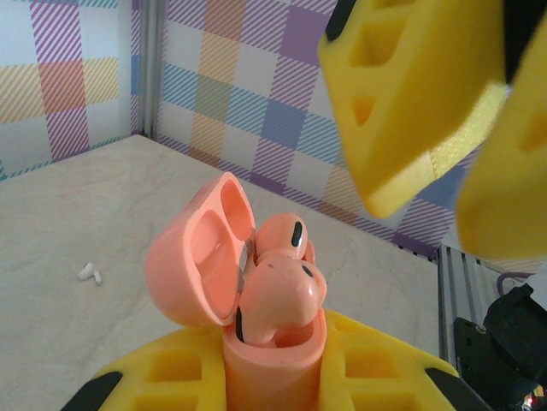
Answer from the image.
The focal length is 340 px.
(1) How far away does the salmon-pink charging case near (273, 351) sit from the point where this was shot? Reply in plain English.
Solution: The camera is separated from the salmon-pink charging case near (273, 351) by 0.061 metres.
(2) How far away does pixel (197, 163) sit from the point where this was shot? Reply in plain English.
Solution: The camera is separated from pixel (197, 163) by 0.744 metres.
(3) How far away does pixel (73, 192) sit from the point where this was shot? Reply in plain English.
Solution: The camera is separated from pixel (73, 192) by 0.558 metres.
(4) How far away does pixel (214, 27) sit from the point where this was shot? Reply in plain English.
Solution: The camera is separated from pixel (214, 27) by 0.695 metres.
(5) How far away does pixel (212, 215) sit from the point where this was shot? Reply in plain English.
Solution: The camera is separated from pixel (212, 215) by 0.077 metres.
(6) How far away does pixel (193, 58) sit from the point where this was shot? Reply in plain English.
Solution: The camera is separated from pixel (193, 58) by 0.742 metres.
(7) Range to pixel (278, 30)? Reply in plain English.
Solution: Judging by eye, pixel (278, 30) is 0.650 metres from the camera.
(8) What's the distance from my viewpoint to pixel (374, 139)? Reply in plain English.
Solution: From the lens, pixel (374, 139) is about 0.057 metres away.
